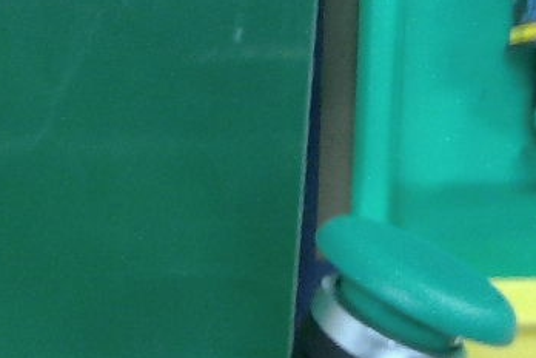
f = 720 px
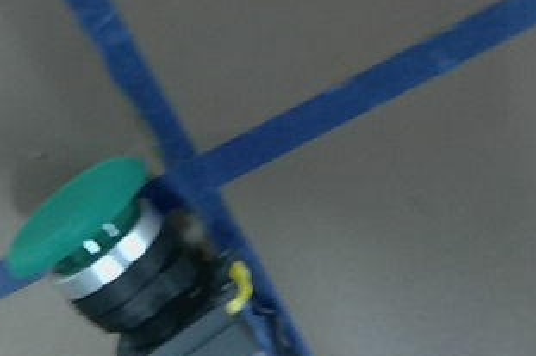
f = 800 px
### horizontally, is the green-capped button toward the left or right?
left

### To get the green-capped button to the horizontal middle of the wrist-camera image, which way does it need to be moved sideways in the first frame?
left

